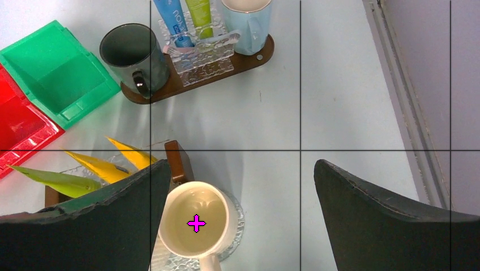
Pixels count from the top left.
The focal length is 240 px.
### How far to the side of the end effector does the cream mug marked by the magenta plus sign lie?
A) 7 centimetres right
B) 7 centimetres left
B) 7 centimetres left

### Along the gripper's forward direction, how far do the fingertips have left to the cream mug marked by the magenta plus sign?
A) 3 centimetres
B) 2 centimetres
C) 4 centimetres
C) 4 centimetres

